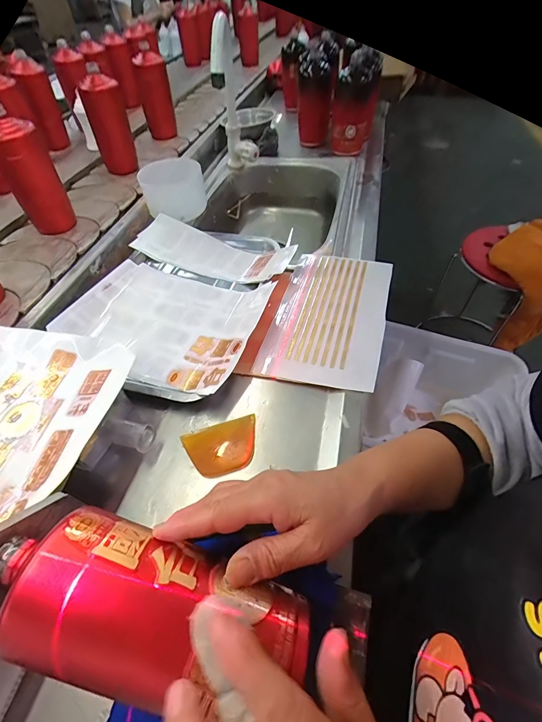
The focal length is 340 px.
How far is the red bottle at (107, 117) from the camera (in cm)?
78.2
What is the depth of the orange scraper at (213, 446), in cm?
38.0
